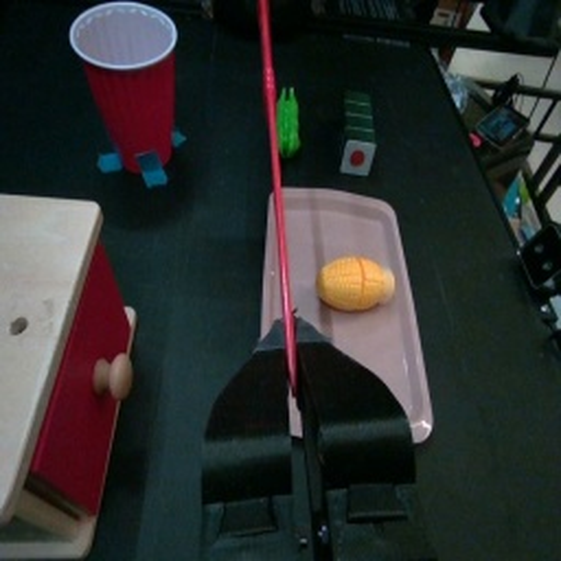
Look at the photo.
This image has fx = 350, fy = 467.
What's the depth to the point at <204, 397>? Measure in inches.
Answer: approx. 11.7 inches
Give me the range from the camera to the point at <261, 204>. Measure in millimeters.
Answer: approx. 409 millimeters
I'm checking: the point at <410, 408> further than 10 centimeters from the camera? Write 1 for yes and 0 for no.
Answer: 1
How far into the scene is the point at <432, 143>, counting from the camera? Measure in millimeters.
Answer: approx. 501 millimeters
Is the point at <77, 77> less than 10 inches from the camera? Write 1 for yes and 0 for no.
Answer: 0
